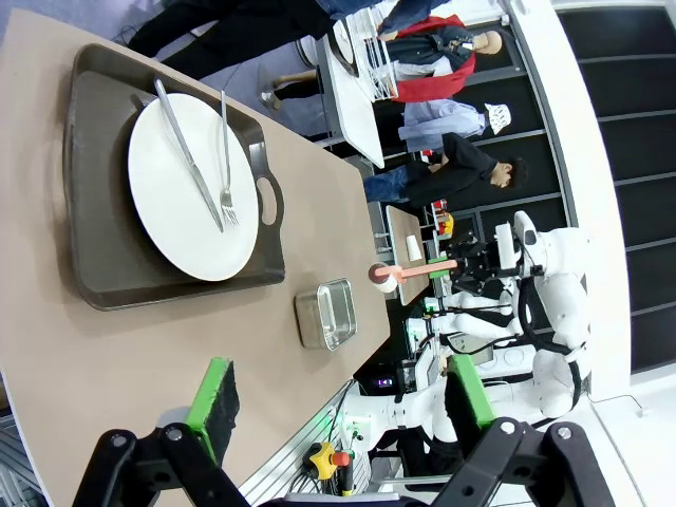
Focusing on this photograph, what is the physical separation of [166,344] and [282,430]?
0.279 metres

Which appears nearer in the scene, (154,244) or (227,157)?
(154,244)

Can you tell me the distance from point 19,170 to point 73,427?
0.239m

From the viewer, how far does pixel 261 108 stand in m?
2.453

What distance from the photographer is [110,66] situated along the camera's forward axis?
1.172ft

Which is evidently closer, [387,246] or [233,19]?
[233,19]

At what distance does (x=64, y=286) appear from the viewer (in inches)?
11.59

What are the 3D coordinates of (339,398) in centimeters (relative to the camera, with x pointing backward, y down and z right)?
(-115.5, 43.9, 0.7)

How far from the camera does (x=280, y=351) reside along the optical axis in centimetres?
63.5

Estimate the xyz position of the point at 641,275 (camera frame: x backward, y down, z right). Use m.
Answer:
(-2.948, 0.157, 3.010)

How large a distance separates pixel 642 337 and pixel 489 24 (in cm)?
369.2

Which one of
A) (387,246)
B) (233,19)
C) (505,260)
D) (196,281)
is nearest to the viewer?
(196,281)

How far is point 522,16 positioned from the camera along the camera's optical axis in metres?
3.155

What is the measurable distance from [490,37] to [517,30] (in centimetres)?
178.1

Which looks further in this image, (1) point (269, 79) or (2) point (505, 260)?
(1) point (269, 79)

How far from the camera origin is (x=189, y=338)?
0.443 metres

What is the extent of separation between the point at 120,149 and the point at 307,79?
259.2 cm

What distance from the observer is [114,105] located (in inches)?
14.71

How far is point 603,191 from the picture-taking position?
3.043 meters

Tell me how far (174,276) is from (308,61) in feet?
11.101

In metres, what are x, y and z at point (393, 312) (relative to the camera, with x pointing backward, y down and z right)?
(-2.096, 0.292, 0.311)

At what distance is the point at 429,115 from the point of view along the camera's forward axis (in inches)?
105.83

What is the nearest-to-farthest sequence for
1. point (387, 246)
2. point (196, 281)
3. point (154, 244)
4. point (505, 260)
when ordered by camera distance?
point (154, 244), point (196, 281), point (505, 260), point (387, 246)
